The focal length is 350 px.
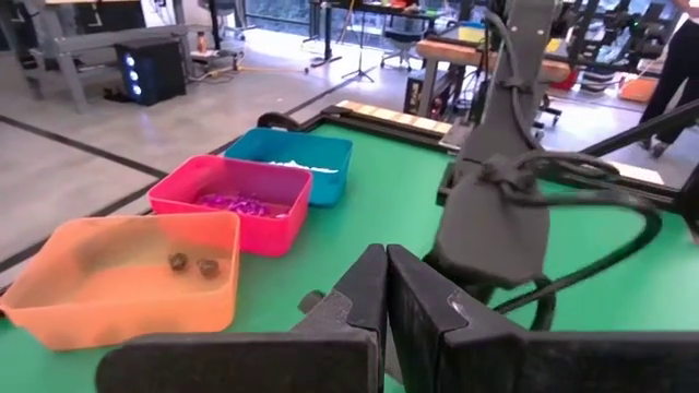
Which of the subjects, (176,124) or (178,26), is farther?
(178,26)

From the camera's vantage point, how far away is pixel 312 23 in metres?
4.452

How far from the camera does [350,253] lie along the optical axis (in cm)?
48.1

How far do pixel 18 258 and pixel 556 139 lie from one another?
3.352 meters

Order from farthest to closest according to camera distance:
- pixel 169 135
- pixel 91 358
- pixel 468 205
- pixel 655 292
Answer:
1. pixel 169 135
2. pixel 655 292
3. pixel 91 358
4. pixel 468 205

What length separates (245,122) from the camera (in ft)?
9.123

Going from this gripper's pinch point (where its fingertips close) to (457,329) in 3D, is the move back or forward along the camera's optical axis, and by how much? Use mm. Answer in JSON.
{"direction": "back", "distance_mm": 51}

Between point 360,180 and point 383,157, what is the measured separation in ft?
0.377

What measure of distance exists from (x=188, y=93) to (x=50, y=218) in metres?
2.013

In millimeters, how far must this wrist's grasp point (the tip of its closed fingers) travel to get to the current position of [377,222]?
440

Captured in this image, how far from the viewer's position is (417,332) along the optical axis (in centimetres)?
7.2

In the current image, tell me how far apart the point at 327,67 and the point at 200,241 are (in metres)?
4.027

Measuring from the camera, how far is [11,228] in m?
1.611

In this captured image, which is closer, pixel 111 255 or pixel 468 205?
pixel 468 205

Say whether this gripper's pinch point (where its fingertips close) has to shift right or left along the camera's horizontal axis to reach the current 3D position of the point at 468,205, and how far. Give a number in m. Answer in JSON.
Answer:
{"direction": "right", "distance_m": 0.056}

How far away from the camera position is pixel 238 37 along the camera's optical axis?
4619mm

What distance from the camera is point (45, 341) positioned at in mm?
311

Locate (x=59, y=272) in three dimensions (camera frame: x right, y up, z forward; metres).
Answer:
(-0.299, -0.075, 0.355)

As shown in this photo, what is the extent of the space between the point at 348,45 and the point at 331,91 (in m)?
1.348

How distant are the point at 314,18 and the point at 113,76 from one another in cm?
236.5

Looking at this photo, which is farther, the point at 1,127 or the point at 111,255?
the point at 1,127

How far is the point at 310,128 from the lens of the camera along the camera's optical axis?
33.69 inches

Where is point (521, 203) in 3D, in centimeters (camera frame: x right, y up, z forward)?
(9.5, -0.3, 20.0)

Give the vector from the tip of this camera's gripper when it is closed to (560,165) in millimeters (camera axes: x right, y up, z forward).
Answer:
(112, 39, 97)

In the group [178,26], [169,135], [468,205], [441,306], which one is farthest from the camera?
[178,26]

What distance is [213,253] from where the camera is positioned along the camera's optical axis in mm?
428

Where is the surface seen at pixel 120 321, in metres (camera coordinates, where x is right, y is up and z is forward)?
(-0.207, -0.110, 0.312)
